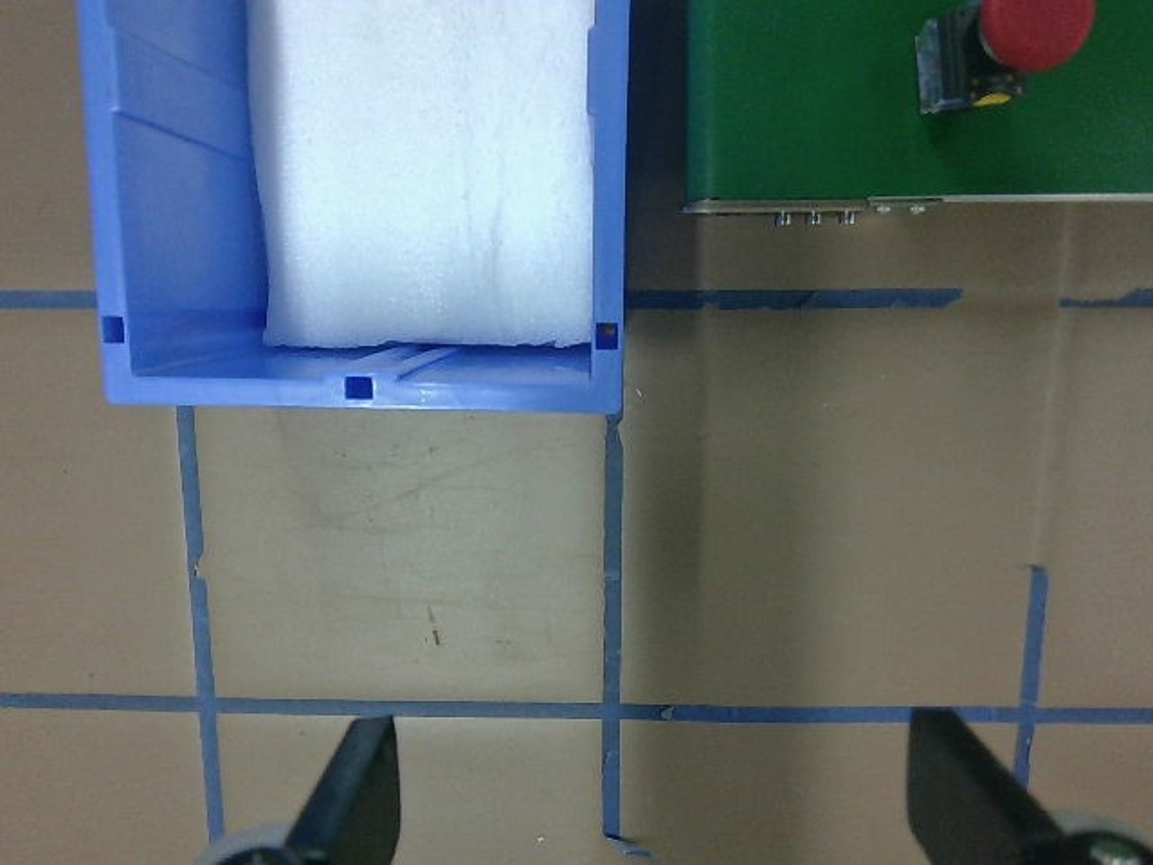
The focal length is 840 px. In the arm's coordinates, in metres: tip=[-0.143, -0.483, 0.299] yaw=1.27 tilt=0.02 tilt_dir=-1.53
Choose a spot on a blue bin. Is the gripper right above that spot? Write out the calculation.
Blue bin: pixel (182, 280)
Going straight down, the gripper lands at: (620, 471)
Error right in the image ≈ -0.189 m
Error up in the image ≈ 0.103 m
Image right, in the arm's axes = (cos(yaw), sin(yaw)) = (cos(1.27), sin(1.27)) = (0.296, 0.955)
Image up, in the arm's axes = (-sin(yaw), cos(yaw)) = (-0.955, 0.296)
Move = error right × image right + error up × image up = -0.189 × (0.296, 0.955) + 0.103 × (-0.955, 0.296) = (-0.154, -0.150) m
Target = tip + move = (-0.143, -0.483) + (-0.154, -0.150) = (-0.297, -0.633) m
Length of the move = √((-0.154)² + (-0.150)²) = 0.215 m
Lined up (within 0.02 m)? 0.215 ≥ 0.02, so no
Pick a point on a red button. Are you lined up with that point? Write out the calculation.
Red button: pixel (1031, 35)
Going straight down, the gripper lands at: (620, 471)
Error right in the image ≈ 0.152 m
Error up in the image ≈ 0.184 m
Image right, in the arm's axes = (cos(yaw), sin(yaw)) = (cos(1.27), sin(1.27)) = (0.296, 0.955)
Image up, in the arm's axes = (-sin(yaw), cos(yaw)) = (-0.955, 0.296)
Move = error right × image right + error up × image up = 0.152 × (0.296, 0.955) + 0.184 × (-0.955, 0.296) = (-0.131, 0.200) m
Target = tip + move = (-0.143, -0.483) + (-0.131, 0.200) = (-0.274, -0.283) m
Length of the move = √((-0.131)² + 0.200²) = 0.239 m
Lined up (within 0.02 m)? 0.239 ≥ 0.02, so no
